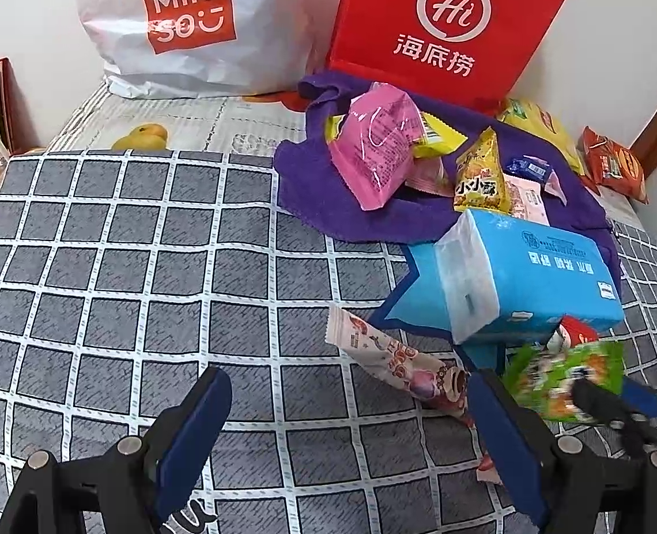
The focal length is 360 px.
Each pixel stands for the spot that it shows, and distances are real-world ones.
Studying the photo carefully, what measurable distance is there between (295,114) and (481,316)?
0.918ft

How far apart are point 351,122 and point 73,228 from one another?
0.22 meters

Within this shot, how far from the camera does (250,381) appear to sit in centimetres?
19.3

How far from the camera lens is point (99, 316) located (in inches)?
7.49

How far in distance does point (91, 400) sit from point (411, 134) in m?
0.27

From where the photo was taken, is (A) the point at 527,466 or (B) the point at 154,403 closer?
(A) the point at 527,466

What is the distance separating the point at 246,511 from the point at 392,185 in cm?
21.8

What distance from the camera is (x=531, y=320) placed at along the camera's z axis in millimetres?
204

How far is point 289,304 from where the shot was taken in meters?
0.23

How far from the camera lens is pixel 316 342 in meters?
0.22

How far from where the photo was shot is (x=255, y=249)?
0.787ft

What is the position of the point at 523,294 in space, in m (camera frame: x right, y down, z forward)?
(0.124, 0.017, 0.201)

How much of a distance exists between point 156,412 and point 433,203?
0.27m

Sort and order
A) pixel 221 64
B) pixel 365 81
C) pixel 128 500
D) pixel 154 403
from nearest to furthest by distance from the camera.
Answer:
pixel 128 500 < pixel 154 403 < pixel 221 64 < pixel 365 81

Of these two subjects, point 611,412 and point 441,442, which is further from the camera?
point 441,442

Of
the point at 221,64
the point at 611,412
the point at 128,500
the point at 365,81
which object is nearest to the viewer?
the point at 128,500

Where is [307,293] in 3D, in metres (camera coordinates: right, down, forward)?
(-0.014, 0.018, 0.234)

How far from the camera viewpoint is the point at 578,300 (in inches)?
8.32

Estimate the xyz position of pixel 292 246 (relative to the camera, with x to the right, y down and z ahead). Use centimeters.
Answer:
(-2.6, -1.5, 25.6)

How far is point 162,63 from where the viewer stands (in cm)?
29.2

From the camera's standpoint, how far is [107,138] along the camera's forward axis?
281 mm

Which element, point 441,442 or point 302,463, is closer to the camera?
point 302,463

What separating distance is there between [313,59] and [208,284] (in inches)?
12.56
